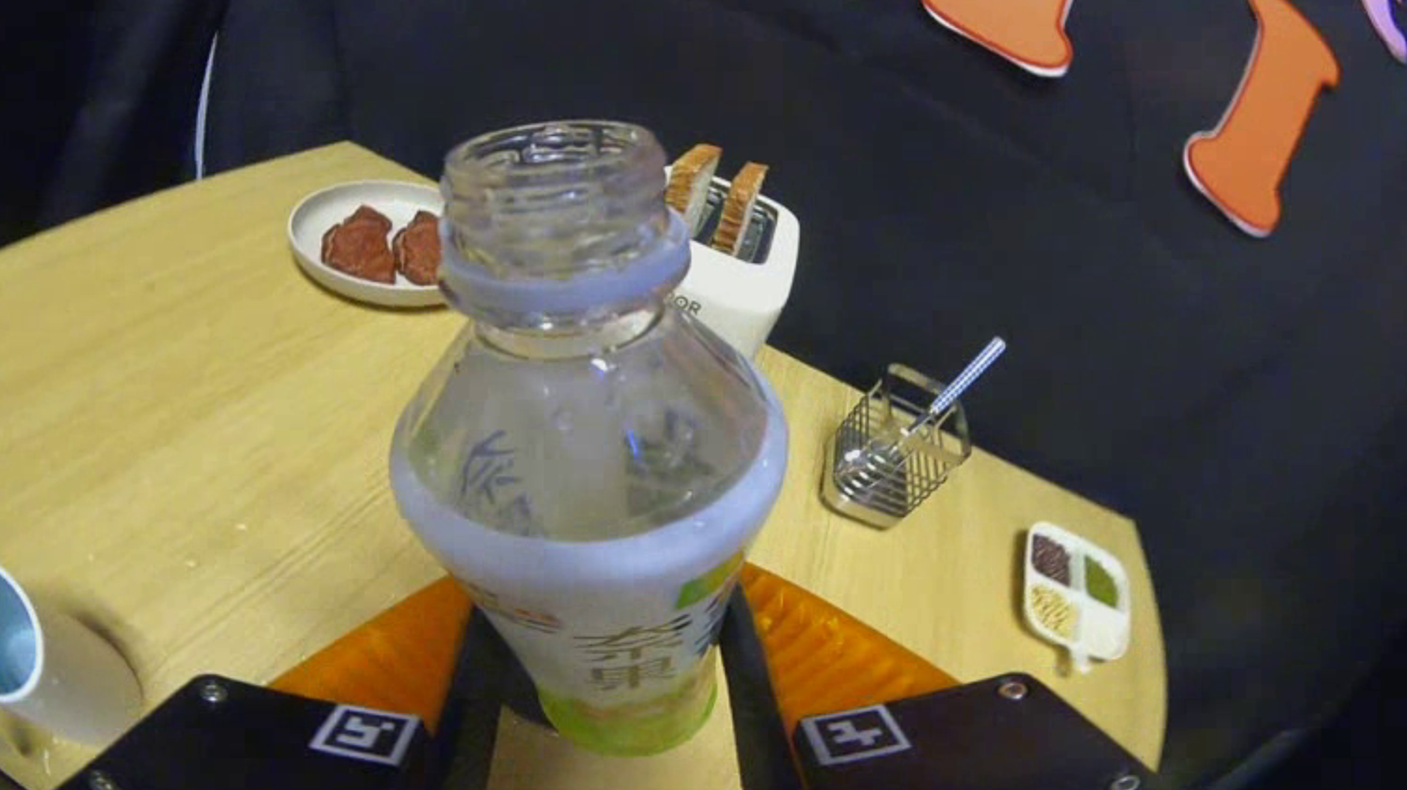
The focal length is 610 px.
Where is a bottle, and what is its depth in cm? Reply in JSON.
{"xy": [587, 447], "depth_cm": 8.0}
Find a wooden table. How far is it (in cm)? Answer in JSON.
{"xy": [156, 426], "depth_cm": 30.3}
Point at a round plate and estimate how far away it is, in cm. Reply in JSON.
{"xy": [365, 292], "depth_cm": 46.8}
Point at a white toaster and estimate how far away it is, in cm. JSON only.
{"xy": [739, 266], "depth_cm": 34.5}
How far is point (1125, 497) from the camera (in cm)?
48.3
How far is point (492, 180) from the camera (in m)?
0.07
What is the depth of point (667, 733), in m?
0.14
